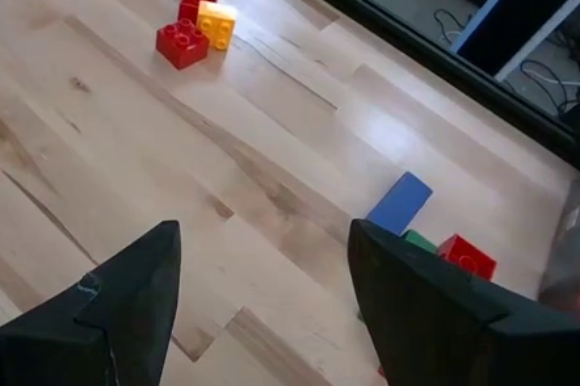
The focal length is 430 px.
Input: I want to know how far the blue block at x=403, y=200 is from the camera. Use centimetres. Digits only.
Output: 30.8
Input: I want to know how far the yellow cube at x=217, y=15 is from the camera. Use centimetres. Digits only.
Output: 35.5
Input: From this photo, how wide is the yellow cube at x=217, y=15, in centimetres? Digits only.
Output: 3.0
